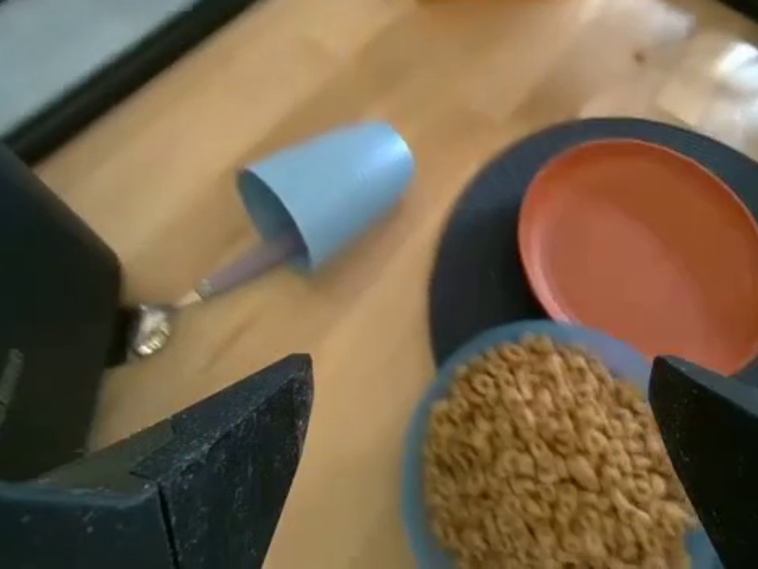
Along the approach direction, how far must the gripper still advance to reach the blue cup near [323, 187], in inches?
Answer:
roughly 8.8 in
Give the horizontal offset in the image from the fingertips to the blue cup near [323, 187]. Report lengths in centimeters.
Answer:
7.7 cm to the left
